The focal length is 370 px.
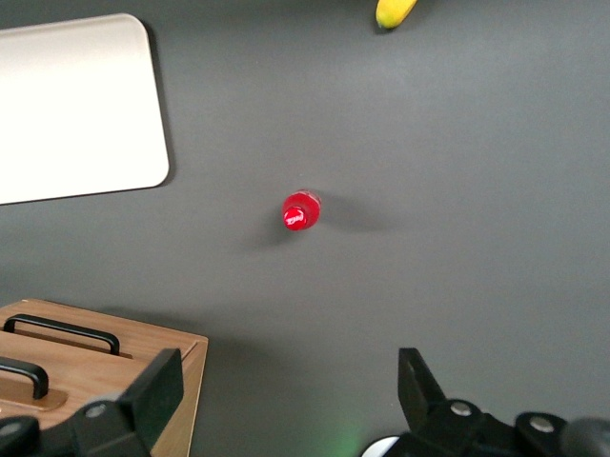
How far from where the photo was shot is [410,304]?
620 mm

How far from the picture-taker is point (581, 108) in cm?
56.2

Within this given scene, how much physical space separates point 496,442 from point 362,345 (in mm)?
566

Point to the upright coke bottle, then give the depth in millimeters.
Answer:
(300,209), 448 millimeters

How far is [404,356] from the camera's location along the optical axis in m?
0.131

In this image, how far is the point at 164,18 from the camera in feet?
1.823

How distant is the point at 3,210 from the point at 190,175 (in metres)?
0.326

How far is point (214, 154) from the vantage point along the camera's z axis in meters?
0.588

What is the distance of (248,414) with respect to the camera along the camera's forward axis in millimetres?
661

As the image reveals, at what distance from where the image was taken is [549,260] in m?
0.602

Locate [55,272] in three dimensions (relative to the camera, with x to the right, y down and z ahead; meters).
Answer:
(-0.437, 0.075, 0.627)

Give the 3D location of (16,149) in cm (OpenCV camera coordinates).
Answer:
(-47.7, -13.1, 59.3)

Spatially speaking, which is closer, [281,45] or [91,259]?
[281,45]

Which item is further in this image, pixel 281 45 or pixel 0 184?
pixel 0 184

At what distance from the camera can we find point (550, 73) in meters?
0.555

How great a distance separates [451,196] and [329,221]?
0.656ft

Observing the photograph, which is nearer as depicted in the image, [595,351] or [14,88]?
[14,88]

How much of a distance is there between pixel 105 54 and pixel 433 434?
674 mm
